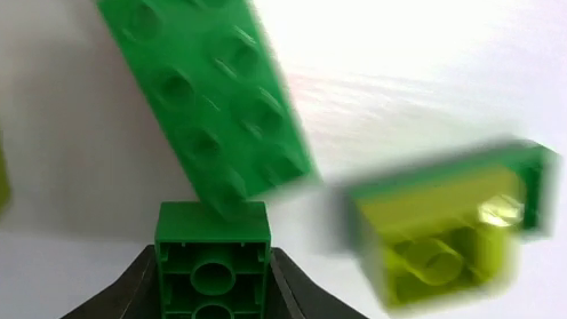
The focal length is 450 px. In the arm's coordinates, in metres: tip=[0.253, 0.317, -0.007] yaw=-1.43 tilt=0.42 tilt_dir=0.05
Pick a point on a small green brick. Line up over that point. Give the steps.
Small green brick: pixel (214, 306)
Where the gripper would land: (213, 256)
Gap right in the image ≈ 0.000 m
Gap up in the image ≈ -0.009 m
Image right, in the arm's axes = (cos(yaw), sin(yaw)) = (cos(-1.43), sin(-1.43)) = (0.140, -0.990)
Image up, in the arm's axes = (-sin(yaw), cos(yaw)) = (0.990, 0.140)
Move = gap right × image right + gap up × image up = 0.000 × (0.140, -0.990) + (-0.009) × (0.990, 0.140) = (-0.009, -0.001) m
New position = tip + move = (0.253, 0.317) + (-0.009, -0.001) = (0.244, 0.316) m
Distance to move = √((-0.009)² + (-0.001)²) = 0.009 m
Lined up already (within 0.02 m)? 0.009 < 0.02, so yes
